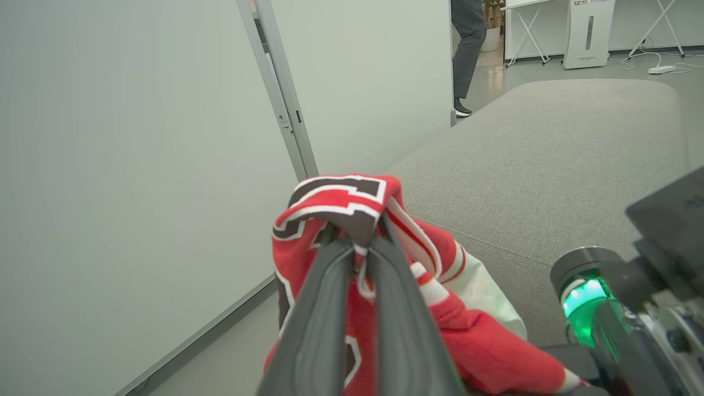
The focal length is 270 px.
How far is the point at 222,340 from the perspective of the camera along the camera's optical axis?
72.7 cm

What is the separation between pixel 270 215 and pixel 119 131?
0.391m

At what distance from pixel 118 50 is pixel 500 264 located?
748 millimetres

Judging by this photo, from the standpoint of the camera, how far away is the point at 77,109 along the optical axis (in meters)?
0.451

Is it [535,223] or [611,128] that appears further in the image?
[611,128]

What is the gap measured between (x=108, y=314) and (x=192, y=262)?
0.184 metres

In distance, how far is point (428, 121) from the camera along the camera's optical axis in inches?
49.56

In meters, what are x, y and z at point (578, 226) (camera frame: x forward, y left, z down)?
(0.362, -0.313, 0.051)

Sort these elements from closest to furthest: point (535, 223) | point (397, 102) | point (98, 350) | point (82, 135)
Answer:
point (535, 223)
point (82, 135)
point (98, 350)
point (397, 102)

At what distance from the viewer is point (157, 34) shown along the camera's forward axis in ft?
1.679

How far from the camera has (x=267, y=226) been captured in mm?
769

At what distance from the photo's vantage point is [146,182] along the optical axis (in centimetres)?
54.7

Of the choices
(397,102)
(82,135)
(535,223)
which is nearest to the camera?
(535,223)

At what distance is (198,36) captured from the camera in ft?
1.849

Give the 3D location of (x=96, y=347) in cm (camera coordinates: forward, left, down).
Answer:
(52.6, 53.1, 33.0)

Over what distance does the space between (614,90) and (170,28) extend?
118.7 cm

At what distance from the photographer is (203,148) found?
614 millimetres

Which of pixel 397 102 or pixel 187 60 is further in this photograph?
pixel 397 102

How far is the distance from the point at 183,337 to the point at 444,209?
0.698 meters

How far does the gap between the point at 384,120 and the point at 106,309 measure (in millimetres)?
961

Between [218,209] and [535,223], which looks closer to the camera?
[535,223]

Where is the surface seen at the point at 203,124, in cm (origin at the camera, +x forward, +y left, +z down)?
(60.5, 33.5, -14.7)

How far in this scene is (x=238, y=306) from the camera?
2.464 ft
